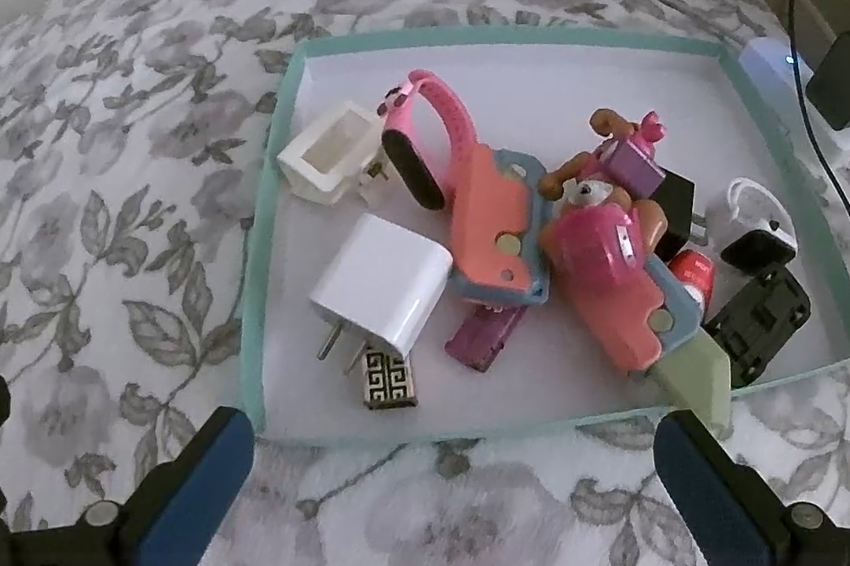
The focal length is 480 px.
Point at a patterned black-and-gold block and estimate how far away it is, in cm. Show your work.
Location: (390, 381)
Edge pixels: (362, 378), (413, 374)
Size in the image = √((413 - 362)² + (378 - 374)²) = 51 px
Physical size ≈ 2.0 cm
Depth = focal length · physical size / size in the image = 480 · 2.0 / 51 = 18.8 cm
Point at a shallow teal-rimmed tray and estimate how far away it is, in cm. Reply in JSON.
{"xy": [272, 220], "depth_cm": 22.2}
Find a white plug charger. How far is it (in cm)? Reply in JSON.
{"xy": [382, 295], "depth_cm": 17.5}
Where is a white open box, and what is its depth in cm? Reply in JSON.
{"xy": [331, 154], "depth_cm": 22.7}
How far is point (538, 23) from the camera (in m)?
0.314
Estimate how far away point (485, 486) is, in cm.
18.5
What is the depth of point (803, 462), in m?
0.182
